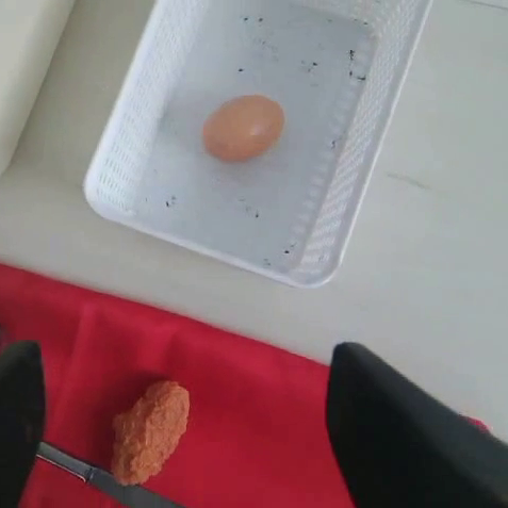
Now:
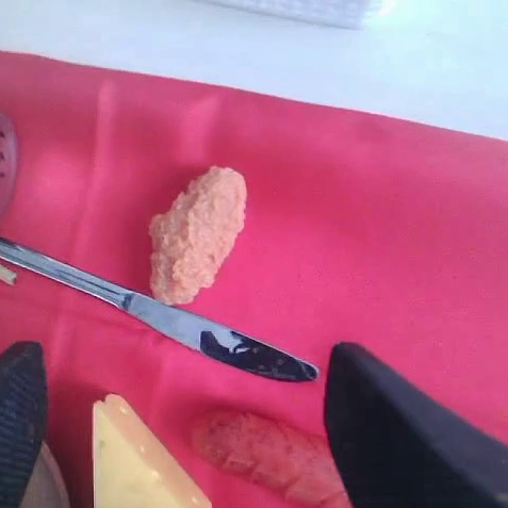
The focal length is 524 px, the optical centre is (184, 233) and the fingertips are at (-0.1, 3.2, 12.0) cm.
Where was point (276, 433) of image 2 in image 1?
out of view
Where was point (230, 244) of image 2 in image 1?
[175, 443]
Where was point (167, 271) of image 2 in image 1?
[126, 463]
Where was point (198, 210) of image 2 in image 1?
[153, 419]
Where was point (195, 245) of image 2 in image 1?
[149, 446]
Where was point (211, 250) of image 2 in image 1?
[161, 448]
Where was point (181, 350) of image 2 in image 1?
out of view
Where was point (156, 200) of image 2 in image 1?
[119, 402]
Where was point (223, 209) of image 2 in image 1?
[172, 419]
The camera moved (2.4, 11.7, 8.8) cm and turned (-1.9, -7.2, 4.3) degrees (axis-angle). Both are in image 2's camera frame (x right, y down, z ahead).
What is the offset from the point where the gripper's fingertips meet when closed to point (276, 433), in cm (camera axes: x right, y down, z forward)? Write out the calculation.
In image 1: out of view, so can't triangulate
Depth ≈ 23.5 cm
Right of the camera = (x - centre x) * depth / focal length = (276 - 184) * 23.5 / 524 = 4.1 cm
Down from the camera = (y - centre y) * depth / focal length = (433 - 233) * 23.5 / 524 = 9.0 cm
Offset = (right, down, depth) - fingertips = (4.1, 9.0, 23.5) - (-0.1, 3.2, 12.0) = (4.2, 5.8, 11.5) cm
If I closed now, would that point be between the fingertips? no
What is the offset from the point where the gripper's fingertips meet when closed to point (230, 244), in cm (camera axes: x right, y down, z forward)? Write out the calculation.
In image 1: (175, 443)
Lens distortion: small
With the camera's turn undone = (175, 443) rotated by (1.9, 7.2, -4.3) degrees = (256, 422)
Disparity in y = 422 - 244 = 178 px
Pixels from centre = 422 - 233 = 189 px
Depth = (focal length * move down - pixels from centre * move ahead) / disparity = (524 * 11.7 - 189 * 8.8) / 178 = (6130.8 - 1663.2) / 178 = 4467.6 / 178 = 25.1 cm
Right of the camera = (x - centre x) * depth / focal length = (230 - 184) * 25.1 / 524 = 2.2 cm
Down from the camera = (y - centre y) * depth / focal length = (244 - 233) * 25.1 / 524 = 0.5 cm
Offset = (right, down, depth) - fingertips = (2.2, 0.5, 25.1) - (-0.1, 3.2, 12.0) = (2.3, -2.7, 13.1) cm
If I closed now, would that point be between the fingertips? no
